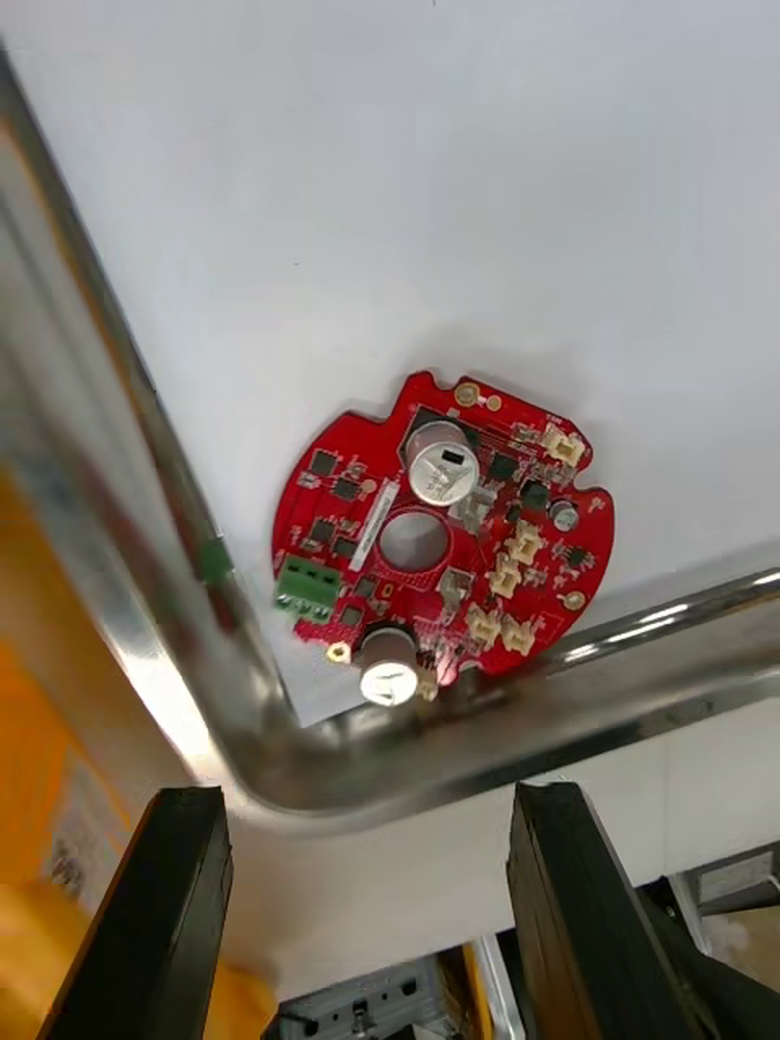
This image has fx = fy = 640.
Teleop here, how wide is the round red circuit board so I can set the jaws, in cm? A rough figure will do. Leave out the unit.
9

How much distance lies between the metal tray located at (488, 764) and the round red circuit board located at (439, 535), point to point, in cm? A rough figure will do. Leave out the unit.
7

